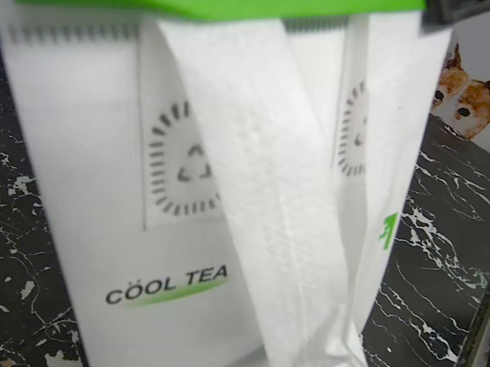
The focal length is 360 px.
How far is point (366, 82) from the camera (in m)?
0.090
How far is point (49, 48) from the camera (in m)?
0.064
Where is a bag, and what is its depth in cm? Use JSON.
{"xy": [222, 160], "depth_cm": 7.7}
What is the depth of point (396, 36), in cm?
8.7
